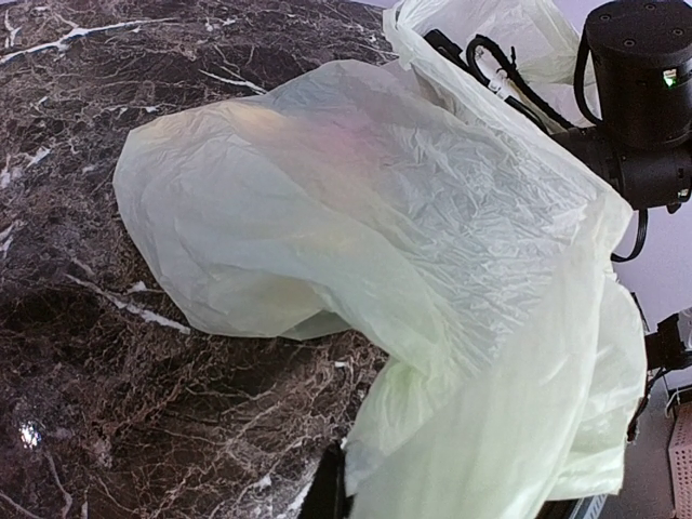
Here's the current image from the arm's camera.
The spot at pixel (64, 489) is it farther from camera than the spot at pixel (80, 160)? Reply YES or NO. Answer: NO
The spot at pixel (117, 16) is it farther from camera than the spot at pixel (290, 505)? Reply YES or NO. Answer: YES
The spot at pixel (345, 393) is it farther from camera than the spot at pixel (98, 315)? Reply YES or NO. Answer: YES
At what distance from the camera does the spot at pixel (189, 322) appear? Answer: ~205mm
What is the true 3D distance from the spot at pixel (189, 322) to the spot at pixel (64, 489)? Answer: ~126mm
